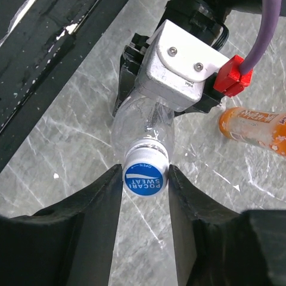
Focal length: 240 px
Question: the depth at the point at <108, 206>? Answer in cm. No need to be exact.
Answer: 11 centimeters

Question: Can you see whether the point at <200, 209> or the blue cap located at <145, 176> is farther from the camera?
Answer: the blue cap located at <145, 176>

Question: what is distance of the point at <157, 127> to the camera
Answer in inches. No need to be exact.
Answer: 7 inches

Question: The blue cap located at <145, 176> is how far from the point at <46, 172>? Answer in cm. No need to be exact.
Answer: 30 centimeters

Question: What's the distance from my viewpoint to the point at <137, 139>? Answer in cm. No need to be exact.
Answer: 16 centimeters

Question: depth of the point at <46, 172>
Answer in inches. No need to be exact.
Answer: 16 inches

